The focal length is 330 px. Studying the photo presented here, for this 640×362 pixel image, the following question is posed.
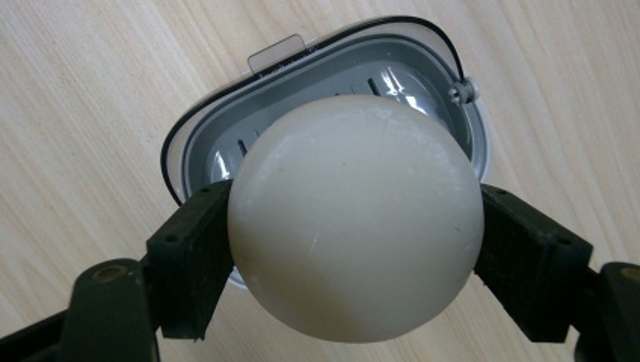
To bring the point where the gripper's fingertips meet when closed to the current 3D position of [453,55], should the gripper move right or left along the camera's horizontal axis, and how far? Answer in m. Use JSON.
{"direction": "right", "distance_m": 0.060}

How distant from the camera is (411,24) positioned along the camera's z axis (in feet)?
0.537

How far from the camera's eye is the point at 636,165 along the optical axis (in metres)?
0.188

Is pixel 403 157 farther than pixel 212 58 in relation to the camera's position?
No

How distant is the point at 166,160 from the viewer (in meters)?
0.174

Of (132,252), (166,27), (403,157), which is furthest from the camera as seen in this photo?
(132,252)

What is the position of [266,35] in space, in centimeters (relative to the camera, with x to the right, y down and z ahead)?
(-2.8, -7.6, 17.1)

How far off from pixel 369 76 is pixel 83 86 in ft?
0.496

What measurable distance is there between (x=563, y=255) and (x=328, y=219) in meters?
0.049

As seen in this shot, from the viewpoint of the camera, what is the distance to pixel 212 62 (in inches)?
6.79

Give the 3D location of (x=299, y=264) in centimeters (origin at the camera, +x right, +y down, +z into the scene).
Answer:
(-0.5, 2.0, 8.0)

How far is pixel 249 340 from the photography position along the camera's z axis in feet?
0.661

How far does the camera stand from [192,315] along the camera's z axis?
6.9cm

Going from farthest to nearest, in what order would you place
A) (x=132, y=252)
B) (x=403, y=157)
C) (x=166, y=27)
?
(x=132, y=252)
(x=166, y=27)
(x=403, y=157)

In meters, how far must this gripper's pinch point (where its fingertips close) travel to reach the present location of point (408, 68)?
0.096

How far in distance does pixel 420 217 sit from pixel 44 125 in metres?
0.203

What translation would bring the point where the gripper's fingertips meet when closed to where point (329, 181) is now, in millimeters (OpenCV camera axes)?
(-6, -6, -37)

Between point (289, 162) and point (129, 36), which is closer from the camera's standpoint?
point (289, 162)

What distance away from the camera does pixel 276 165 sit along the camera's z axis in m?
0.076

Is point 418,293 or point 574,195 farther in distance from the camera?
point 574,195

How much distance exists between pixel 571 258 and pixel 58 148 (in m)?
0.227

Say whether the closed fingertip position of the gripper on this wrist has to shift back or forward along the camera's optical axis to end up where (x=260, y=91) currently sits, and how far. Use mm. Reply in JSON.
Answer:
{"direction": "forward", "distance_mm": 55}

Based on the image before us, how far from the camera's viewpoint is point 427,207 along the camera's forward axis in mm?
77

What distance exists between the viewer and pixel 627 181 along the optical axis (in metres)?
0.190

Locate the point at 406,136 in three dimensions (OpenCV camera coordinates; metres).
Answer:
(0.020, -0.010, 0.075)

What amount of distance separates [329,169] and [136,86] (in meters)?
0.148
